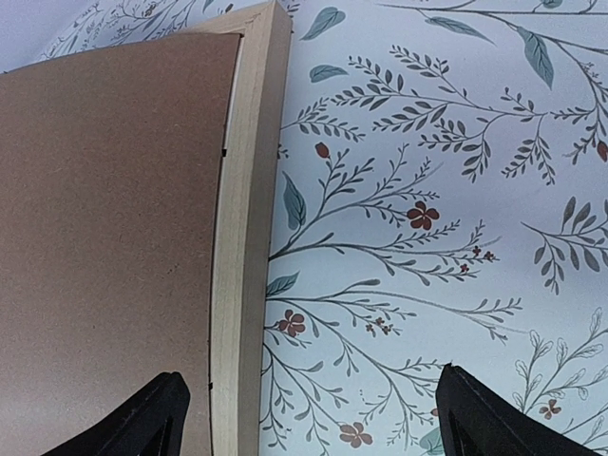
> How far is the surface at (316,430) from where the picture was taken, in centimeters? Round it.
16 cm
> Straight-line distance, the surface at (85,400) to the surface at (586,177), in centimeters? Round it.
36 cm
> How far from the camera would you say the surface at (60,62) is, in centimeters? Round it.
20 cm
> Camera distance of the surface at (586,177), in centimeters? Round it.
12 cm
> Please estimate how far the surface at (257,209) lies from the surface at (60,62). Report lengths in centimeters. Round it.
23 cm
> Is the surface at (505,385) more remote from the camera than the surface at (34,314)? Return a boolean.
false
